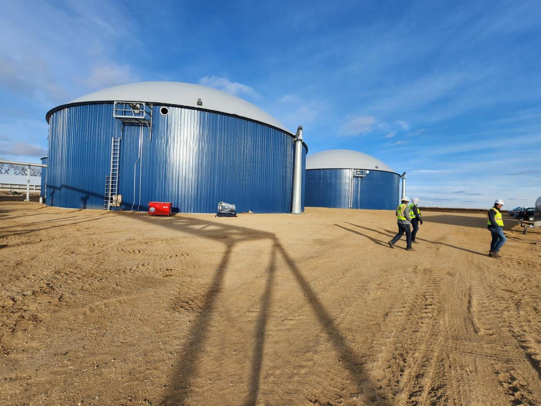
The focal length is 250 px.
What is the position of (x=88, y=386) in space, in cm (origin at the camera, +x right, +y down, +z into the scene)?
(-149, 150, 208)

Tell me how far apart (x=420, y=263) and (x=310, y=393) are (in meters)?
5.23

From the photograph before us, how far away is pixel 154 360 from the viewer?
243cm

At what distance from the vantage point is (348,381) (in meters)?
2.22

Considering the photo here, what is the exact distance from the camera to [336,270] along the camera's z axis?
5398mm

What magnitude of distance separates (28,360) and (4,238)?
23.2ft

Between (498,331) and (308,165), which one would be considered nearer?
(498,331)

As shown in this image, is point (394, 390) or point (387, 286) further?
point (387, 286)

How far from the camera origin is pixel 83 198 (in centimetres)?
1653

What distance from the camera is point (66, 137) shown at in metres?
17.4

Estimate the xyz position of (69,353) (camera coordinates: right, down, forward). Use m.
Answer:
(-1.97, 1.48, 2.49)

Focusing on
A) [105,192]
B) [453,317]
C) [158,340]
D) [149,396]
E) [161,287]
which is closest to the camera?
[149,396]

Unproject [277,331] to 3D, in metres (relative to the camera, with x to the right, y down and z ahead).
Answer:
(0.08, 1.51, 2.98)

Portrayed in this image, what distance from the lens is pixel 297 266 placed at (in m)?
5.54

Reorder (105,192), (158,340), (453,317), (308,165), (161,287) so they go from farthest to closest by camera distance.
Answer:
1. (308,165)
2. (105,192)
3. (161,287)
4. (453,317)
5. (158,340)

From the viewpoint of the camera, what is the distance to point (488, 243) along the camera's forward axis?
30.8 ft

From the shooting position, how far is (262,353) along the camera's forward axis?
257 cm

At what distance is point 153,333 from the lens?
9.47 ft

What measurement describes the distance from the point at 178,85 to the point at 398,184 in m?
34.9

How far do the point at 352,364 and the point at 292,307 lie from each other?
1256 mm

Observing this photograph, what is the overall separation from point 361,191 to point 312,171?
23.5 feet

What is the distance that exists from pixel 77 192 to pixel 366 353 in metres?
19.8

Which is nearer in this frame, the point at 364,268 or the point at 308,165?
the point at 364,268
